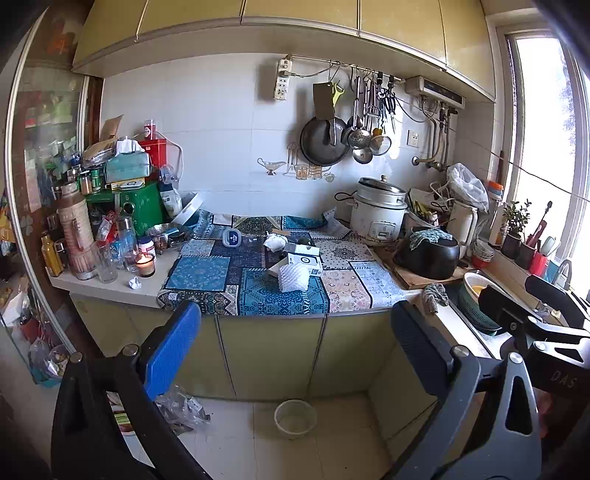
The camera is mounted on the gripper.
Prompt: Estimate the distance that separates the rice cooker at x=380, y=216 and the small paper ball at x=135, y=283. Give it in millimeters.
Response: ~924mm.

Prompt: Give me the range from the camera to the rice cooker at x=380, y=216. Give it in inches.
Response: ~34.8in.

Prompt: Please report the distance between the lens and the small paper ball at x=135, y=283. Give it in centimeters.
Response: ~55.2cm.

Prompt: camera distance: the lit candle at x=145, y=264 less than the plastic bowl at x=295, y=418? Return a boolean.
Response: True

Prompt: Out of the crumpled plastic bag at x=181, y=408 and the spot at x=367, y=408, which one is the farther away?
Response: The spot at x=367, y=408.

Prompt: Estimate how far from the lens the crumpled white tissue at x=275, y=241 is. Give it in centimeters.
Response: ~83.8cm.

